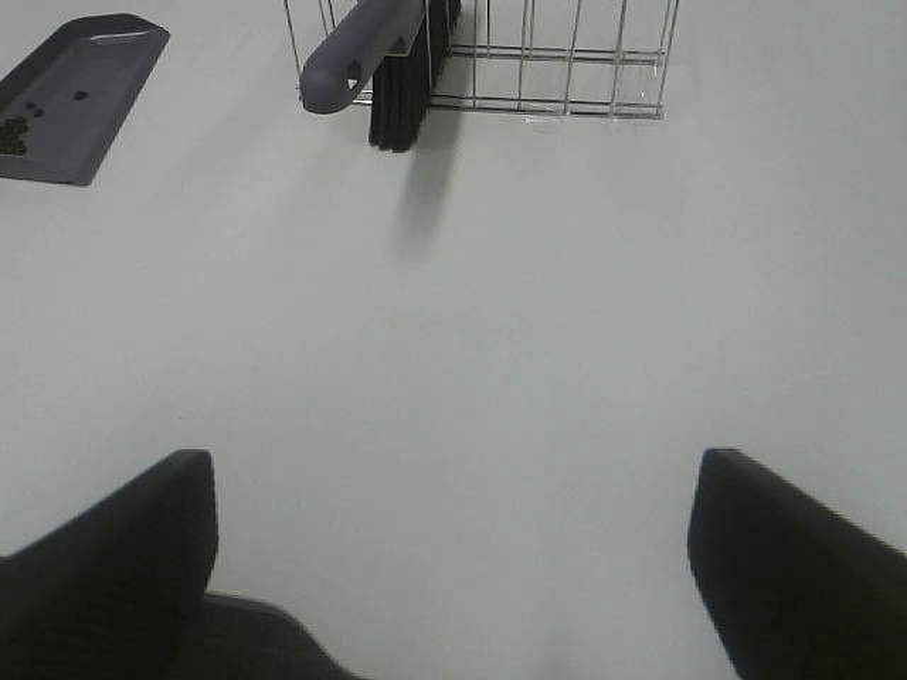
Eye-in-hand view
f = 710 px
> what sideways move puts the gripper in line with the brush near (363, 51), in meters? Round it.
Left by 0.04m.
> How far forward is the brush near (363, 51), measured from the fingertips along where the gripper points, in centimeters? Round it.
33cm.
